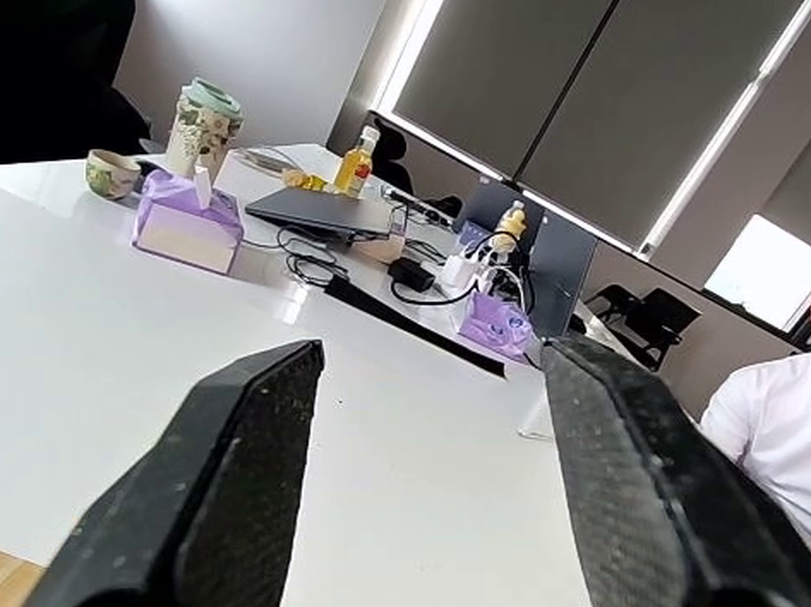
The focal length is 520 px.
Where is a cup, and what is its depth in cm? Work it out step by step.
Pixel: (114, 174)
Endpoints: (103, 196), (117, 154)
Apparent size = √((117 - 103)² + (196 - 154)²) = 44 px
Actual size ≈ 5.3 cm
Depth = focal length · actual size / apparent size = 520 · 5.3 / 44 = 62.6 cm
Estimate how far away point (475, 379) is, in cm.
69.0
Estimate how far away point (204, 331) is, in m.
0.466
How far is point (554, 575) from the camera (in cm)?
40.4
